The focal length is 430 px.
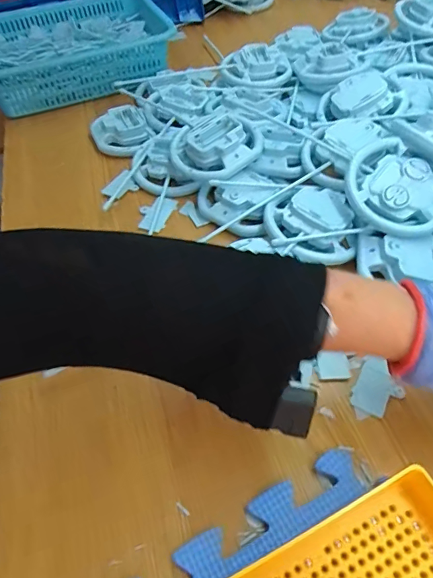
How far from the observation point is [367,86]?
1.673 ft

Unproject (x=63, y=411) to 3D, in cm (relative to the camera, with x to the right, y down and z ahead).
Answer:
(-12.1, 9.5, 34.5)

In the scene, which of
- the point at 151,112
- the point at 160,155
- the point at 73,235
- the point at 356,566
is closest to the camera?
the point at 73,235

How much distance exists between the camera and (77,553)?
289 mm

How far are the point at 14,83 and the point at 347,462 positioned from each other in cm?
63.9

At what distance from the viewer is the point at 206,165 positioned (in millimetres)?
474

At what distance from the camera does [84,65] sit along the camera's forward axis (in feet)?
2.048

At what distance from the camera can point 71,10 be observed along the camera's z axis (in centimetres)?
75.1

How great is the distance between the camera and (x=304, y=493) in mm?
296

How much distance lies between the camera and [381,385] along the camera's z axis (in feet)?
1.127

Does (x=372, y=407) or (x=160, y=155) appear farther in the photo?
(x=160, y=155)

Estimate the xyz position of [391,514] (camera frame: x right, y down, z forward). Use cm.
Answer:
(11.0, 14.1, 27.5)

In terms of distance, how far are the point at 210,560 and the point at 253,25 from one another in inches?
40.56

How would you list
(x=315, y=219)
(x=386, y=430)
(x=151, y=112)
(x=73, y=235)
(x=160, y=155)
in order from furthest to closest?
(x=151, y=112) > (x=160, y=155) > (x=315, y=219) > (x=386, y=430) > (x=73, y=235)

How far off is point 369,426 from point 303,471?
0.066 m

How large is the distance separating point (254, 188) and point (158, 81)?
0.300m

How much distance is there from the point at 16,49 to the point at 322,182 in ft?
1.873

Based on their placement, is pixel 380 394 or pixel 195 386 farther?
pixel 380 394

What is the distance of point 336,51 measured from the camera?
58.7 centimetres

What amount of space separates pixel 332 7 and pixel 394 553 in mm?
1089

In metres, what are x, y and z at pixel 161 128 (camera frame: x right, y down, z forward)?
(-0.071, -0.209, 0.549)

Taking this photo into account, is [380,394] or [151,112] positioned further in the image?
[151,112]

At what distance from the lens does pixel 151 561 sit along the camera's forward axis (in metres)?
0.283
